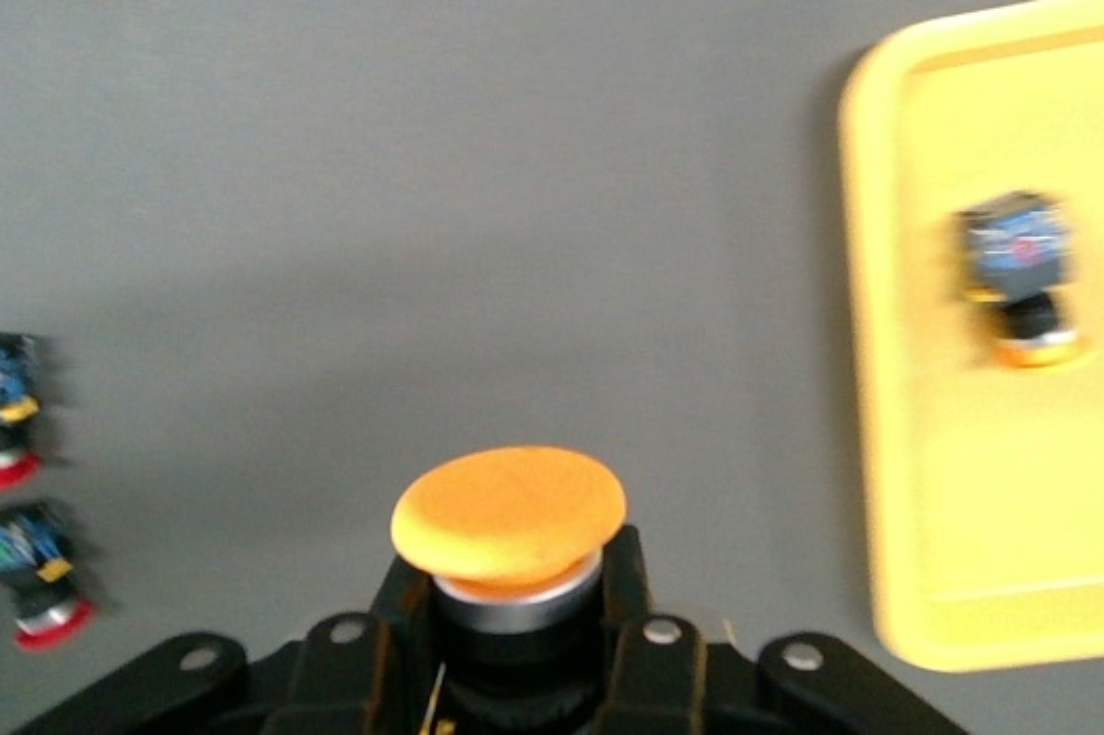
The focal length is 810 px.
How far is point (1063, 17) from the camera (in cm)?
32.1
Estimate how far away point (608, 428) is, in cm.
42.1
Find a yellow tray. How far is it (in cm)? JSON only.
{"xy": [1046, 503], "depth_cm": 42.2}
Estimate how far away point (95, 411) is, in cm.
43.2
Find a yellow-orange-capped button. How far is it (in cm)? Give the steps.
Position in the image: (505, 518)
Edge pixels: (392, 519), (623, 519)
Apparent size = 623 - 392 = 231 px
Physical size ≈ 3.9 cm
Depth = focal length × physical size / apparent size = 810 × 3.9 / 231 = 13.7 cm
